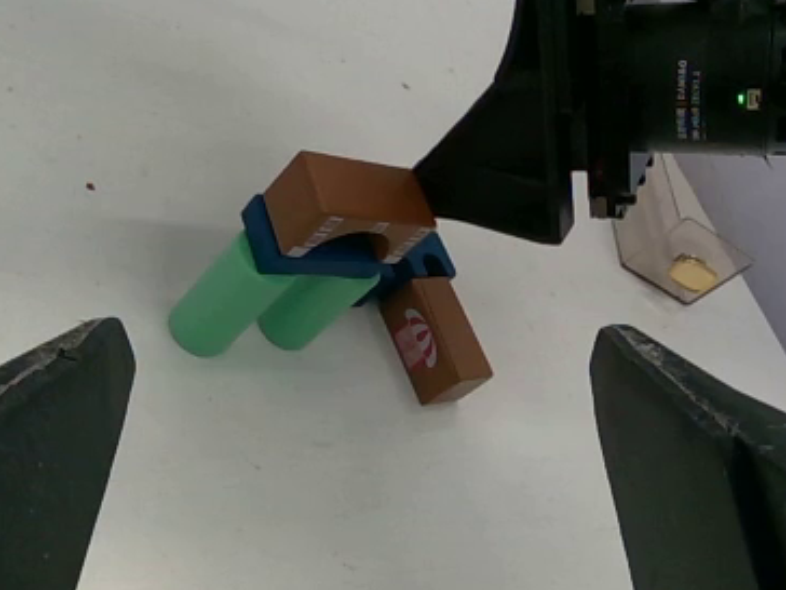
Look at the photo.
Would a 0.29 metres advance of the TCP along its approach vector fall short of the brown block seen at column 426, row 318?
nope
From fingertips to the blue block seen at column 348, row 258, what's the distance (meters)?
approx. 0.195 metres
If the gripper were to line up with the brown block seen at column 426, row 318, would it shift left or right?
right
